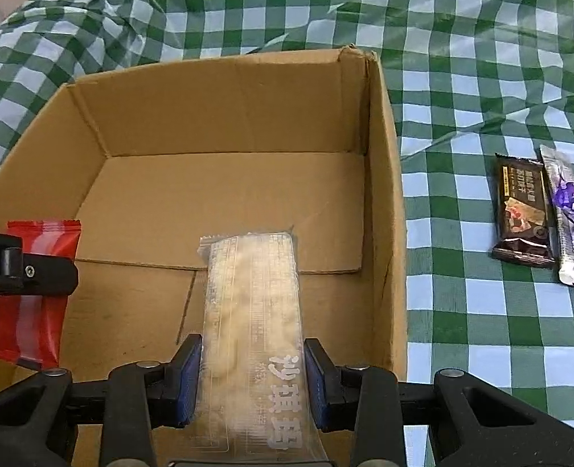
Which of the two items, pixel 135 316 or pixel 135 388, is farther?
pixel 135 316

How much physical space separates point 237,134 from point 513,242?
256mm

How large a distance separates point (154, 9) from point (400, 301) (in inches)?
21.77

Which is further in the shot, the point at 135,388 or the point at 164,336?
the point at 164,336

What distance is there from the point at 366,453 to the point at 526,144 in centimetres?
42.2

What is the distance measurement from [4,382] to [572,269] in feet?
1.491

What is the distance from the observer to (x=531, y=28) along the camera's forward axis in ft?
1.414

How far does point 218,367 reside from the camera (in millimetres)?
122

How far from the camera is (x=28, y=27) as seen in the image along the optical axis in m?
0.423

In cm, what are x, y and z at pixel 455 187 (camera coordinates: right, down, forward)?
(15.5, -4.3, 37.0)

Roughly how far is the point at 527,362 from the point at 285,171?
25.1 cm

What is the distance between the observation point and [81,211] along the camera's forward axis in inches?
14.50

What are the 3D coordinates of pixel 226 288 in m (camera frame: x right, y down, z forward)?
(-0.020, 0.018, 0.141)

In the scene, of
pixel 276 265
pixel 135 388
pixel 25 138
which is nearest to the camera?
pixel 135 388

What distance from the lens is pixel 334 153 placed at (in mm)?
376

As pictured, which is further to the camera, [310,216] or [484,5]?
[484,5]

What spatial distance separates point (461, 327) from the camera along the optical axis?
0.940ft

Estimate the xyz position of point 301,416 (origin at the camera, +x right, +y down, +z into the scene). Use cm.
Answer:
(0.5, 5.1, 11.2)

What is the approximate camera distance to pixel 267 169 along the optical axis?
1.233ft

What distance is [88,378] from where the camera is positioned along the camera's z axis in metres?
0.268

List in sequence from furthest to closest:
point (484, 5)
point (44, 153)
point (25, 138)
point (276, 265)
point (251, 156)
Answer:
point (484, 5), point (251, 156), point (44, 153), point (25, 138), point (276, 265)

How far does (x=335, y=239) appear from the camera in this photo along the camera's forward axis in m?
0.317

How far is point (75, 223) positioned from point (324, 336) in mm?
168
